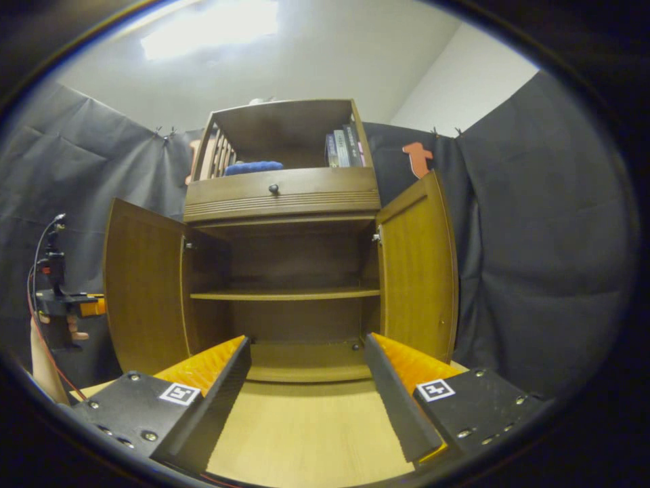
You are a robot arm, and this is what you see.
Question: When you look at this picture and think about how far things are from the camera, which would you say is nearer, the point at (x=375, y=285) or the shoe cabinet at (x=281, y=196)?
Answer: The shoe cabinet at (x=281, y=196)

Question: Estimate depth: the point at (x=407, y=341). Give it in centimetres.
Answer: 38.6 cm

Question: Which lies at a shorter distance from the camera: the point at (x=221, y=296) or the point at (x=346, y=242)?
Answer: The point at (x=221, y=296)

